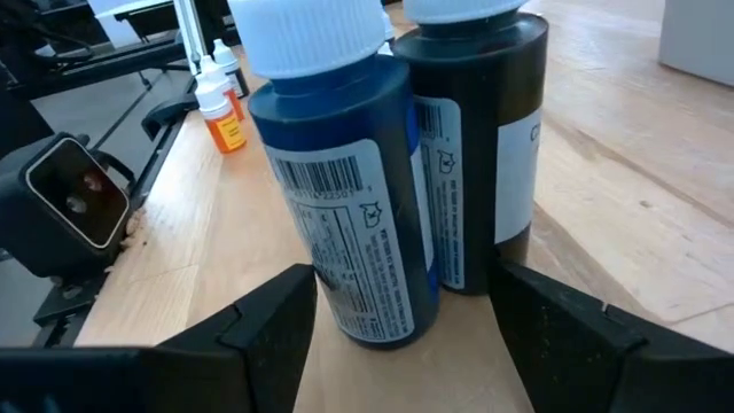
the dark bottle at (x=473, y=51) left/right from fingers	Right: 1cm.
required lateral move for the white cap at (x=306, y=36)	Left.
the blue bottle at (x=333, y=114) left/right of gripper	Left.
